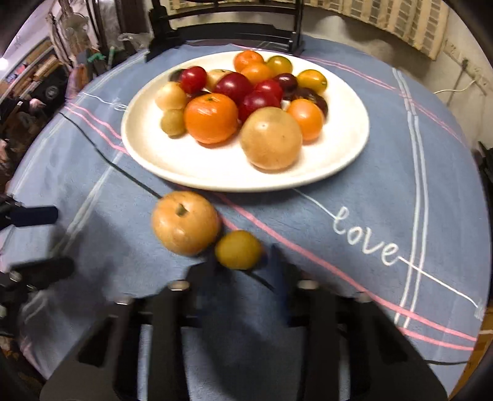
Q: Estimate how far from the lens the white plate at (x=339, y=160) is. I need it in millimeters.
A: 115 millimeters, roughly.
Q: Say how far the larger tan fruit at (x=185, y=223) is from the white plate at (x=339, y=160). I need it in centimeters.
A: It's about 10.8 centimeters.
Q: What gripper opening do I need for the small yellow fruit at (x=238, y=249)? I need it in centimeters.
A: Probably around 2.7 centimeters.
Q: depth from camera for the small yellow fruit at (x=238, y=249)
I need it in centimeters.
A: Its depth is about 10.8 centimeters.
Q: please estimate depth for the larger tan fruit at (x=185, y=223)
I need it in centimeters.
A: Close to 11.1 centimeters.
